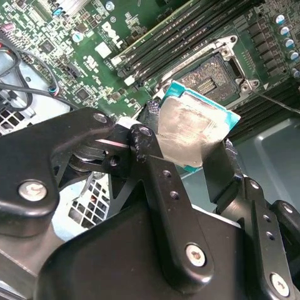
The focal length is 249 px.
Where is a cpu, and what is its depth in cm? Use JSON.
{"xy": [190, 134], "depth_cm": 14.7}
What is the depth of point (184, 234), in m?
0.067
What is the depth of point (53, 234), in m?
0.063
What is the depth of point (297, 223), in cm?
10.4
